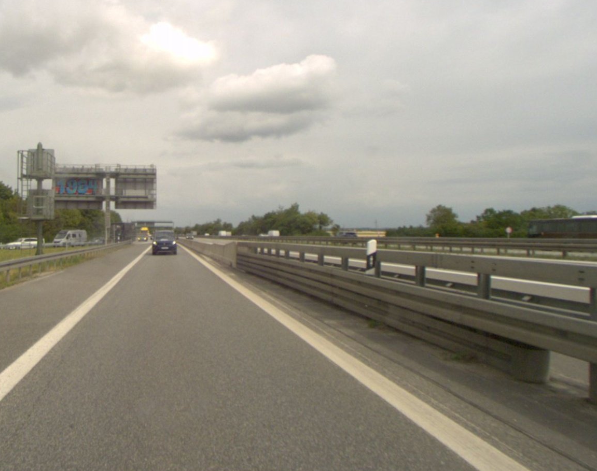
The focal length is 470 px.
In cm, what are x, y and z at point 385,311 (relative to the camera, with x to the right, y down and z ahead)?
(110, 108, 741)

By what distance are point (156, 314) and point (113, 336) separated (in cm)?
210

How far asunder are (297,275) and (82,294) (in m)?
5.80

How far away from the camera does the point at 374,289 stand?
7.93 metres

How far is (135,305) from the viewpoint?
33.6ft

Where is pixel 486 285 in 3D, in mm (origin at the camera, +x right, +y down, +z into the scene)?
(1807, 528, 5732)

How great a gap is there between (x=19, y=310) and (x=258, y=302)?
5.42 meters

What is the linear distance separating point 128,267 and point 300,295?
42.1 feet

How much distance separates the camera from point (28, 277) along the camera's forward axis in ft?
52.5

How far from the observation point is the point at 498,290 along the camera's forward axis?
216 inches

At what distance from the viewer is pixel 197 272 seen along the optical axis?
18736 millimetres

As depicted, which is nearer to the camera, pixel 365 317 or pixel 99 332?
pixel 99 332

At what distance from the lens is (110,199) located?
59055 mm

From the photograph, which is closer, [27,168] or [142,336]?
[142,336]

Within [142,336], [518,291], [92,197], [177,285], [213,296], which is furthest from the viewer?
[92,197]

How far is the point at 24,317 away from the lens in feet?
27.2

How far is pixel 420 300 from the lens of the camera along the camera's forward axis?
7.10 meters

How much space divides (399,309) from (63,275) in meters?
14.8

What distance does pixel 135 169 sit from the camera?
2438 inches

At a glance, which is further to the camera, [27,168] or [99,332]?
[27,168]

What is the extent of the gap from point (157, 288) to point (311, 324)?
21.0ft

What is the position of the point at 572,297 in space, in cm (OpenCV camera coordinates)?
(211, 51, 473)

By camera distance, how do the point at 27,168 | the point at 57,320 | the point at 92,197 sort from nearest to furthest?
the point at 57,320 → the point at 27,168 → the point at 92,197
